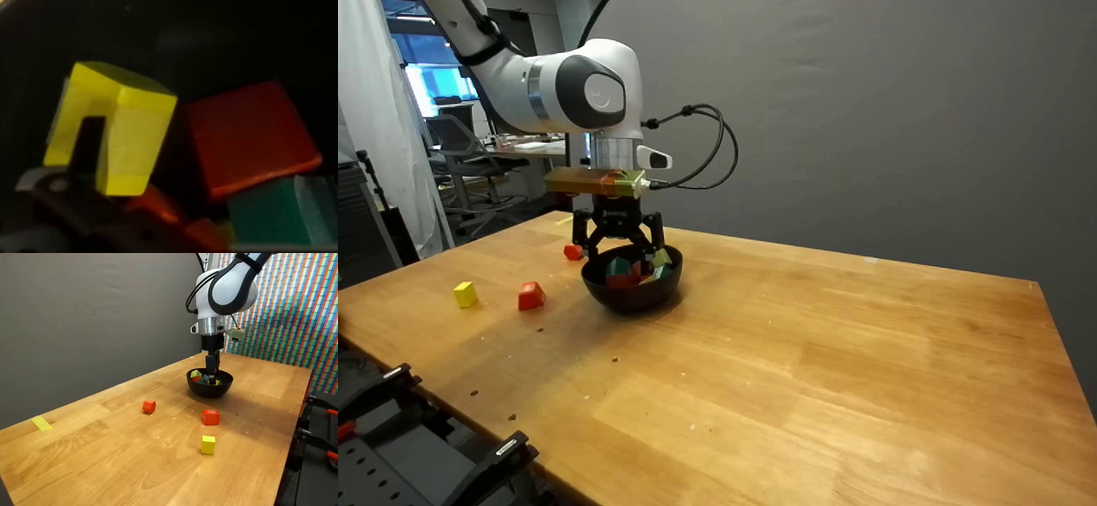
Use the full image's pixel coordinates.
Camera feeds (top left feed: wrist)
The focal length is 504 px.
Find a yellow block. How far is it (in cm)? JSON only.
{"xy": [143, 135], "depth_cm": 17.3}
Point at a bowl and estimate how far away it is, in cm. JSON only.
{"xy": [209, 2], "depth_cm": 18.5}
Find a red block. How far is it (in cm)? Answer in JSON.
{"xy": [254, 139], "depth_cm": 19.0}
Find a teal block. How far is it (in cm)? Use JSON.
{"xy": [283, 213], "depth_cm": 17.7}
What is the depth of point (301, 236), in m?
0.172
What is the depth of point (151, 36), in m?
0.200
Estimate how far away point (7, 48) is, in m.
0.155
